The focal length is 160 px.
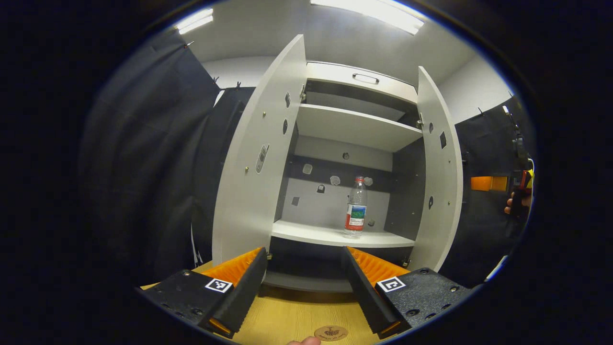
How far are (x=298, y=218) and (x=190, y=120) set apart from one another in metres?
0.941

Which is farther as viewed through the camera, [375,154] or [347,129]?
[375,154]

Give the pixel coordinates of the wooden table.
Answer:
(291,318)

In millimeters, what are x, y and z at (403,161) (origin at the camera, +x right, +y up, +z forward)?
(440, 67, 583)

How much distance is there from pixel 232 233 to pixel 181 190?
33.38 inches

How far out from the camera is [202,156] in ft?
2.868

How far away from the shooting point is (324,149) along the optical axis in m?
0.713

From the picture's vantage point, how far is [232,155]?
16.7 centimetres

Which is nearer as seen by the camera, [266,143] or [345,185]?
[266,143]

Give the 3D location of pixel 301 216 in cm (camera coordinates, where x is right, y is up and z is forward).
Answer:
(-1.4, -21.8, 67.7)

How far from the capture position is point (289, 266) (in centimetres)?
52.8

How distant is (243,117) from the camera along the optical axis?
0.586 feet

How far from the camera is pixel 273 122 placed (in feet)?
0.871

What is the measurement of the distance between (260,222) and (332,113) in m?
0.444

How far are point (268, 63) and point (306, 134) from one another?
4.864 feet

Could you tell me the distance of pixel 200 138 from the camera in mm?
858

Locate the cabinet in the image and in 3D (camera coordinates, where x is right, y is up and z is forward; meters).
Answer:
(357, 86), at (0.205, 0.395, 0.485)

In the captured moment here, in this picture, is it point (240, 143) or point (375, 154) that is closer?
point (240, 143)

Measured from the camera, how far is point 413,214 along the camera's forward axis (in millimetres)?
437
